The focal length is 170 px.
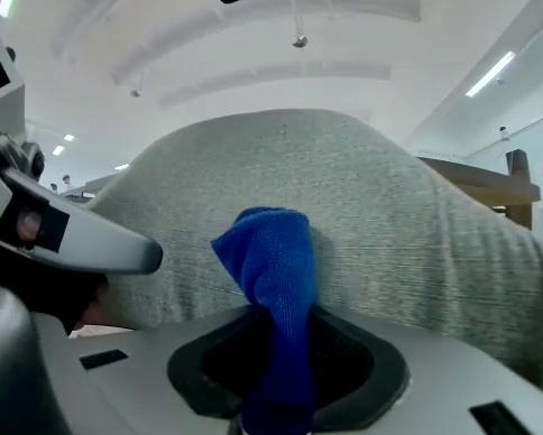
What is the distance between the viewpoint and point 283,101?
3.752 meters

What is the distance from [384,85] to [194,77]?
407.6 centimetres

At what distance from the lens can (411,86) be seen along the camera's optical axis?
70.52 inches

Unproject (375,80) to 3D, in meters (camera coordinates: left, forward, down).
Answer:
(-2.057, 2.569, -2.869)

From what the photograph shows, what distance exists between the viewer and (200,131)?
0.188 meters

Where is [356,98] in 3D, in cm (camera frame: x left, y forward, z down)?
(-190.6, 320.7, -281.2)

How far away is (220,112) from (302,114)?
5154mm

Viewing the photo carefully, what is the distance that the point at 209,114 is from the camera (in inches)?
169.95

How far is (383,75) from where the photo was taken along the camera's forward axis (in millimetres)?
2401

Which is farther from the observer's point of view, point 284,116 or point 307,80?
point 307,80

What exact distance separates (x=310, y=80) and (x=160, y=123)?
4180 mm

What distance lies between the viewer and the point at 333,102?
3502 mm

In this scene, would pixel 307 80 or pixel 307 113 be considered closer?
pixel 307 113

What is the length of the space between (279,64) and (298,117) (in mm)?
3846

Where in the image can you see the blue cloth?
[270,274]

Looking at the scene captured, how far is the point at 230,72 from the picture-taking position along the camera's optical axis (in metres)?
2.932

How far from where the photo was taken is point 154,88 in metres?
3.070
